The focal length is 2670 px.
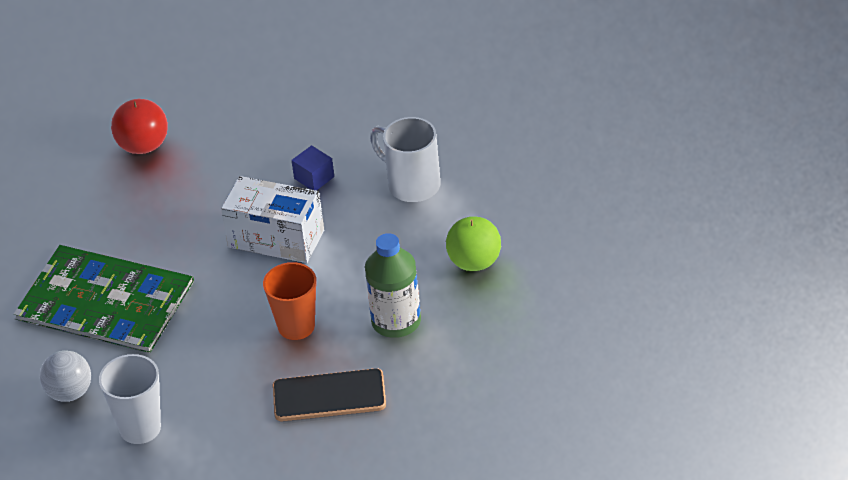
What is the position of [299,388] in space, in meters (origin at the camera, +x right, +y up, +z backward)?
(-0.162, -0.193, -3.475)

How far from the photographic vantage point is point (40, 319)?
11.788 ft

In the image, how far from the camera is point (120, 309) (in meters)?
3.60

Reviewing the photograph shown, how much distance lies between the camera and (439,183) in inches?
146.92

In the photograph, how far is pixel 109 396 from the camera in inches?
132.55

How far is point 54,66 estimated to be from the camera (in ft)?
13.05

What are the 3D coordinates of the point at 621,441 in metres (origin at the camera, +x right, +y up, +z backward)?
(0.250, -0.255, -3.383)

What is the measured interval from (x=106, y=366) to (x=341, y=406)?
0.31 meters

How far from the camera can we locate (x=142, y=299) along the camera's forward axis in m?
3.61

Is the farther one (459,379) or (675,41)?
(675,41)

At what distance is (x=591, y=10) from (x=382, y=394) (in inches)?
32.05

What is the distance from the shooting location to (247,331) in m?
3.56

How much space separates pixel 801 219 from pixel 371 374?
0.64 m

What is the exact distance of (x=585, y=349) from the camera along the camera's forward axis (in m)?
3.50

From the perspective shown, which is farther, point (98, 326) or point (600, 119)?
point (600, 119)

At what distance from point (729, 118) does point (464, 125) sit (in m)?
0.38

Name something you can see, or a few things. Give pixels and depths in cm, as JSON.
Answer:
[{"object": "book", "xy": [104, 298], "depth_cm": 361.3}]
